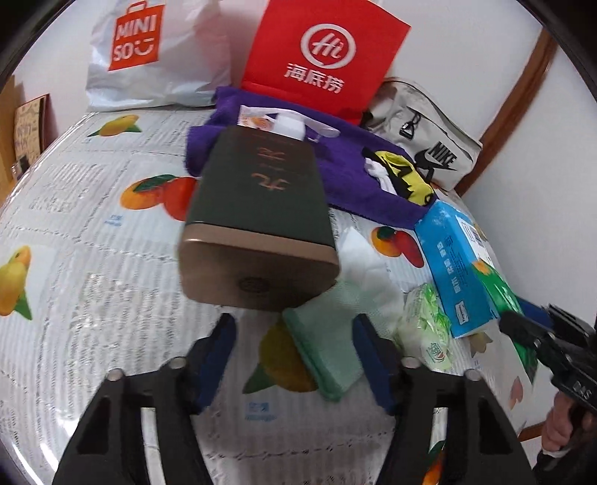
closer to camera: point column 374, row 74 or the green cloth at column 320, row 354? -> the green cloth at column 320, row 354
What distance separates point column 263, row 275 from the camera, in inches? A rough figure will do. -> 4 in.
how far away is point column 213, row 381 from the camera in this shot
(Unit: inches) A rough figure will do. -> Maybe 3 in.
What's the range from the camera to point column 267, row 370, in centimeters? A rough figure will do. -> 12 cm from the camera.
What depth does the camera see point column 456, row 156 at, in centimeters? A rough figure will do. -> The depth is 40 cm.
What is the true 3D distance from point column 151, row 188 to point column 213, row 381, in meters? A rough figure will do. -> Best guess: 0.17 m.
